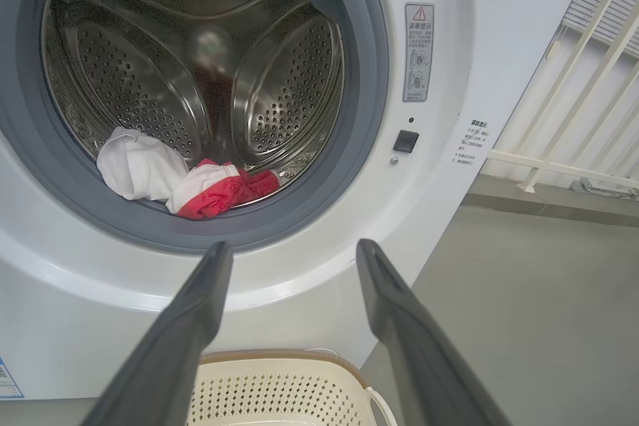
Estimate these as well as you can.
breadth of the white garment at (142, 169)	9.0 centimetres
